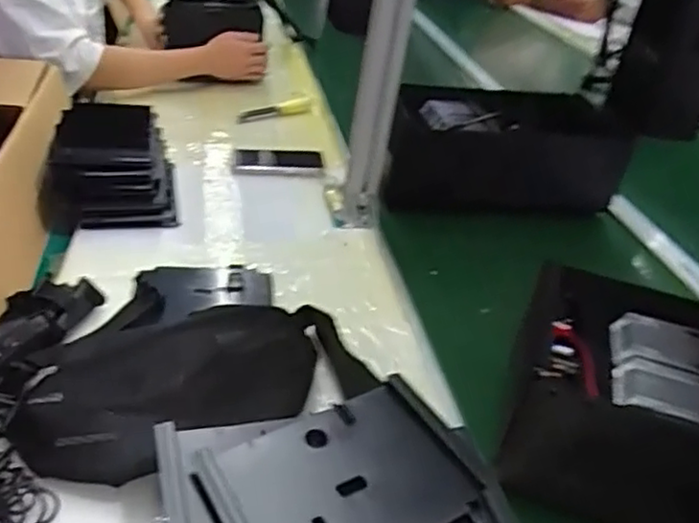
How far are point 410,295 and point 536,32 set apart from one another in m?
1.767

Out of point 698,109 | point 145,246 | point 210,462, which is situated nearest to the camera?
point 210,462

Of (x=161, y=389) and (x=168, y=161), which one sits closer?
(x=161, y=389)

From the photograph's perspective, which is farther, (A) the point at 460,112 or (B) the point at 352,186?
(A) the point at 460,112

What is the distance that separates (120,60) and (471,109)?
2.071ft

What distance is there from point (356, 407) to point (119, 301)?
0.317 m

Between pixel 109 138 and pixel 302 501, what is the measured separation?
0.597 meters

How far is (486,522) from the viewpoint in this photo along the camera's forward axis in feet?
1.594

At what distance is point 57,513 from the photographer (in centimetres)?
50.2

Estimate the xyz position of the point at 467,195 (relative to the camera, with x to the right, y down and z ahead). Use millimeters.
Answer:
(178, -101, 1039)

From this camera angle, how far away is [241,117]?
46.61 inches

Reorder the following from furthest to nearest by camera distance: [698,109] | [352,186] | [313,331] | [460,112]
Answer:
[698,109] > [460,112] > [352,186] > [313,331]

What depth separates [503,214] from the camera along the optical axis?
1.054 m

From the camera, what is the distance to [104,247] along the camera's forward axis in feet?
2.682

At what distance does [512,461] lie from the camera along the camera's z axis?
1.968 feet

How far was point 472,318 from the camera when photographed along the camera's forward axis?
829 mm

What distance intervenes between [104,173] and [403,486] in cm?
54.9

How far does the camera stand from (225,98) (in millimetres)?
1284

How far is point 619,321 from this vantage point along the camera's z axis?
0.659 m

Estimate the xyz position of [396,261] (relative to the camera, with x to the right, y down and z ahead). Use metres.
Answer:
(0.060, -0.001, 0.882)

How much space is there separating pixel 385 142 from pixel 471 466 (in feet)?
1.776

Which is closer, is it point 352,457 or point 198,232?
point 352,457

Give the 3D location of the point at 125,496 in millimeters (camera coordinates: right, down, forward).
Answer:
(-176, 184, 518)
